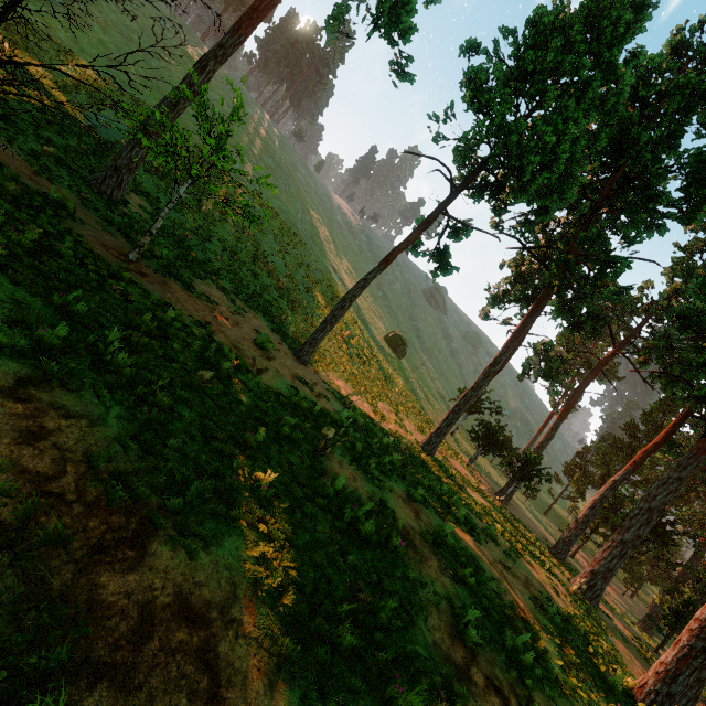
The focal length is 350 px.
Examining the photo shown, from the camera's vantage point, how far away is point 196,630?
129 inches

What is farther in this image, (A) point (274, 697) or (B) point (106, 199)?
(B) point (106, 199)

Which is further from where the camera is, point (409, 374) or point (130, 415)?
point (409, 374)

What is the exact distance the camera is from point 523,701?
5.73m

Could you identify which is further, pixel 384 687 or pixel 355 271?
pixel 355 271

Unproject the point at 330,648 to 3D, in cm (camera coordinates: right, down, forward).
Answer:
(-26, 340, 407)

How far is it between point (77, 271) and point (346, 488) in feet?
22.5

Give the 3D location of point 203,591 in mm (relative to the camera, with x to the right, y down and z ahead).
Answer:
(-1510, 2413, 3566)

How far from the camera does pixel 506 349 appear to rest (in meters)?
20.9

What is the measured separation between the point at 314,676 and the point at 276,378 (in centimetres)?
742

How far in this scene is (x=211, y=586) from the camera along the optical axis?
12.0ft

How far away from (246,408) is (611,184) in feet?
79.8

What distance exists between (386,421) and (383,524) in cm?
1460

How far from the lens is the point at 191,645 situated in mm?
3156

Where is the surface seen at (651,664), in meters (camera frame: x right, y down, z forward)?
(13.35, 13.94, 15.79)

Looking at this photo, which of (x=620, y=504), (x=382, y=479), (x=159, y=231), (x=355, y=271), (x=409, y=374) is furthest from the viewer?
(x=355, y=271)

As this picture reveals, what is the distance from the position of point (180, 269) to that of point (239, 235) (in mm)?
13460

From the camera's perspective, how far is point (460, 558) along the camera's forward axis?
8367 millimetres

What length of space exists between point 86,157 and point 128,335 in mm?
13541

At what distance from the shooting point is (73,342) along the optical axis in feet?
16.3

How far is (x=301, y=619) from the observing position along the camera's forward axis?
4.12 meters

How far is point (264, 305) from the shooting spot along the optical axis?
19875 millimetres

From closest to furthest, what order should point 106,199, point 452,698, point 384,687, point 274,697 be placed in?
point 274,697 → point 384,687 → point 452,698 → point 106,199
